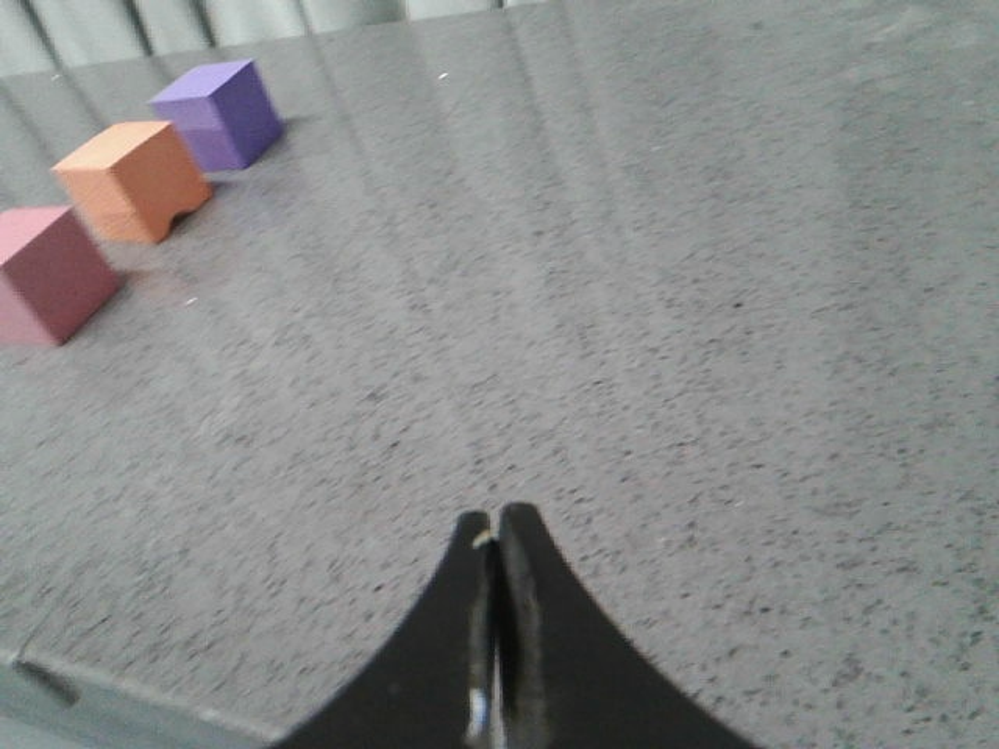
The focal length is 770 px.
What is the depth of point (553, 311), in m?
0.371
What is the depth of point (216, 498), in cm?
33.3
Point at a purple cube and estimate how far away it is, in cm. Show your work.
Position in the image: (220, 110)
Edge pixels: (191, 70), (257, 157)
Span in pixels = √((257 − 191)² + (157 − 70)²) = 109 px
Actual span ≈ 8.1 cm
Distance = focal length × actual span / span in pixels = 770 × 8.1 / 109 = 57.2 cm
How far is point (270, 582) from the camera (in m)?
0.292
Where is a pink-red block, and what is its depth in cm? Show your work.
Position in the image: (56, 280)
Edge pixels: (60, 206), (60, 342)
Span in pixels = 342 − 206 = 136 px
Actual span ≈ 8.0 cm
Distance = focal length × actual span / span in pixels = 770 × 8.0 / 136 = 45.3 cm
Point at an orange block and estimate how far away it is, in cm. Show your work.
Position in the image: (133, 175)
Edge pixels: (102, 133), (168, 231)
Span in pixels = √((168 − 102)² + (231 − 133)²) = 118 px
Actual span ≈ 8.1 cm
Distance = focal length × actual span / span in pixels = 770 × 8.1 / 118 = 52.9 cm
